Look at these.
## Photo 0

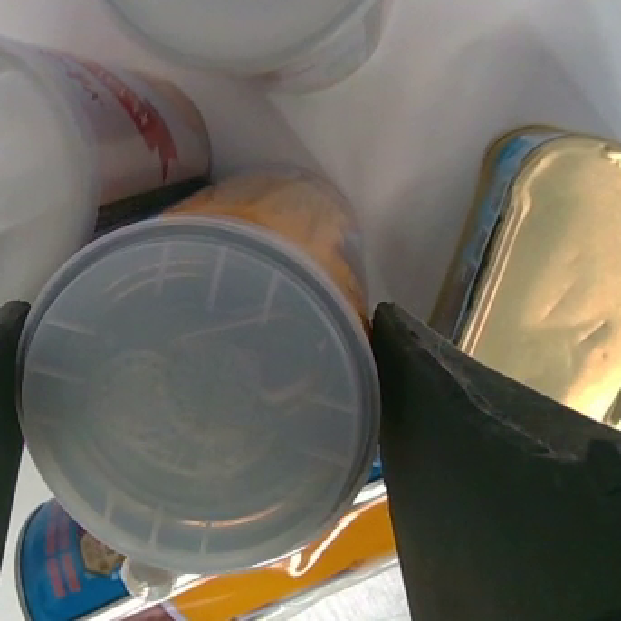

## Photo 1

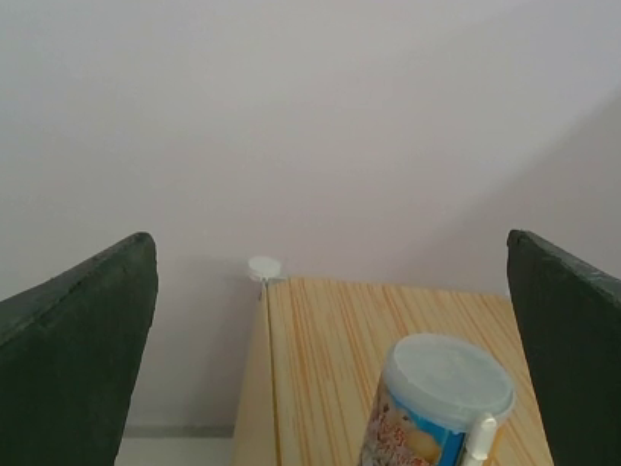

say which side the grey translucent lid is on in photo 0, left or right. left
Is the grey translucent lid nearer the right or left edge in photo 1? right
